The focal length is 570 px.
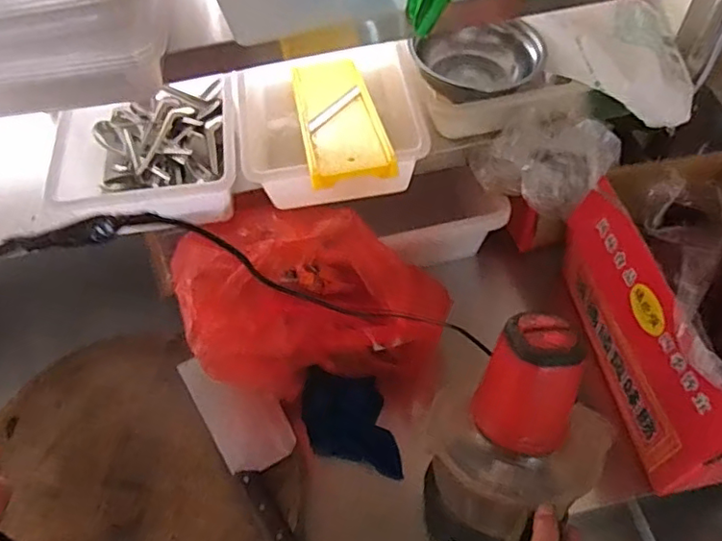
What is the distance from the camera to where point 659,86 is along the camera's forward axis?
757 millimetres

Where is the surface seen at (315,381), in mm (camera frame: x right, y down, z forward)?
(-67, 168, 848)

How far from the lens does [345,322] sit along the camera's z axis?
79.6 cm

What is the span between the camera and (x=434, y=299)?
2.679 feet

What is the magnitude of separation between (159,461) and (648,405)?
2.139 feet

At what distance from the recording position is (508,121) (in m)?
0.801

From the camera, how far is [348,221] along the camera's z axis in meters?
0.787

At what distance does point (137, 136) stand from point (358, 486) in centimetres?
94.4

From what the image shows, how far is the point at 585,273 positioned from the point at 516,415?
319mm

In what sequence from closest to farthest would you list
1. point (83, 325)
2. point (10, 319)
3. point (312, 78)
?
1. point (312, 78)
2. point (10, 319)
3. point (83, 325)

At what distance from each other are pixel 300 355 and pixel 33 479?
0.391 meters

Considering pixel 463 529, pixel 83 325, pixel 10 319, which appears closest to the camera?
pixel 463 529

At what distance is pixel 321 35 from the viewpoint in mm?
664

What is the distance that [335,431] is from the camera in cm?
82.9

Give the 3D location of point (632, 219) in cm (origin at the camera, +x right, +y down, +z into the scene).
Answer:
(34.3, -6.3, 73.0)

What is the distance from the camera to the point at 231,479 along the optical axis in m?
0.731

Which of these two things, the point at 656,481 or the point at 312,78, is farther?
the point at 312,78

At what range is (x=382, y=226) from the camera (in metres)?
1.063

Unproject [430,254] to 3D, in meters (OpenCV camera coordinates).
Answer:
(0.109, -0.024, 0.906)

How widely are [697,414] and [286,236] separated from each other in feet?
1.728

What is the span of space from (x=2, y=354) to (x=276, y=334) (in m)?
0.722

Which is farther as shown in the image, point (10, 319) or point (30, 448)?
point (10, 319)

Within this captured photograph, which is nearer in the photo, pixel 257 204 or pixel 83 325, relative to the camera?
pixel 257 204
